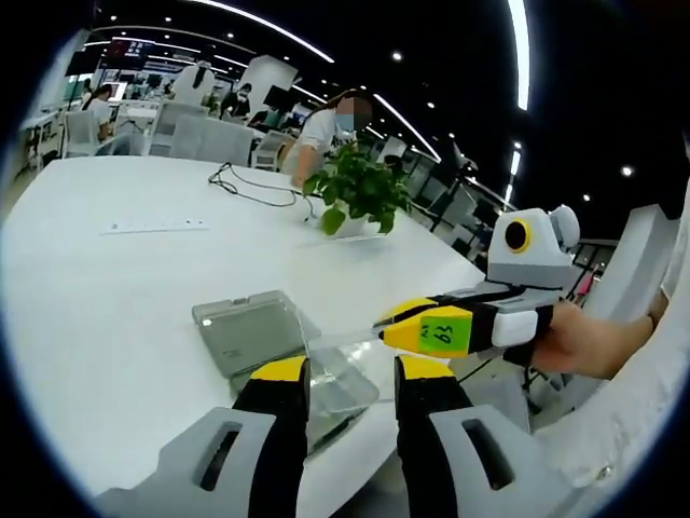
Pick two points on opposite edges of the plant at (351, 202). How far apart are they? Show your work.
Real size ~ 27.9 cm
Edge pixels: (323, 230), (387, 167)
Size in pixels = sqrt((387 - 323)**2 + (230 - 167)**2) = 90 px
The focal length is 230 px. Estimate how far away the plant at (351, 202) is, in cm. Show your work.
Distance from the camera = focal length * real size / size in pixels = 230 * 27.9 / 90 = 71.3 cm
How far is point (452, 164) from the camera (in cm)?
190.5
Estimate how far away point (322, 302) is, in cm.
44.8
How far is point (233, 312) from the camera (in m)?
0.291
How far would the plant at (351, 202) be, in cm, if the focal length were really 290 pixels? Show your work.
Distance from the camera = focal length * real size / size in pixels = 290 * 27.9 / 90 = 89.9 cm
